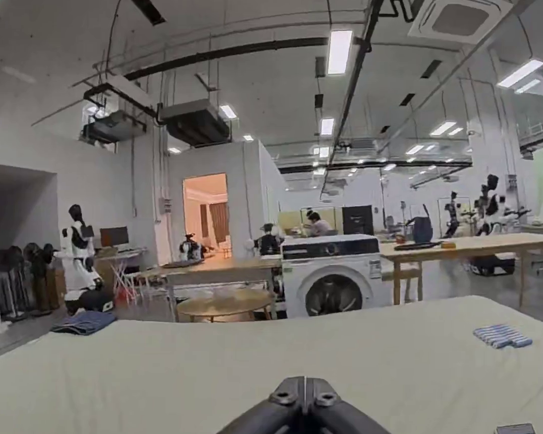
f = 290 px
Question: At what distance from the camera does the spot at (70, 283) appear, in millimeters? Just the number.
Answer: 4304

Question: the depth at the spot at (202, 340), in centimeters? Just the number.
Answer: 97.2

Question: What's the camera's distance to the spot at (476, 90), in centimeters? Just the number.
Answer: 538.9

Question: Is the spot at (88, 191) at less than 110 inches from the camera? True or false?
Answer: False.

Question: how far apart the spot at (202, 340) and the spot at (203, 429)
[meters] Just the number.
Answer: 0.526

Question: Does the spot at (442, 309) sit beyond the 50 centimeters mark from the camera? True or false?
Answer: True.

